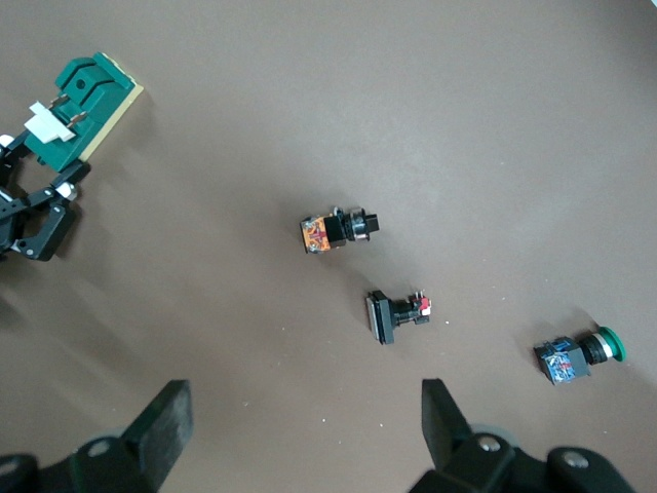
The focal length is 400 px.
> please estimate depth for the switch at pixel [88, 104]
368 mm
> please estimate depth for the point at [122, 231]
434 mm
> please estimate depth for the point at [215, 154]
416 mm
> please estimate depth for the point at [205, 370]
459 mm
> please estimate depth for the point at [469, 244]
423 mm
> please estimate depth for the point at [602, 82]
391 mm
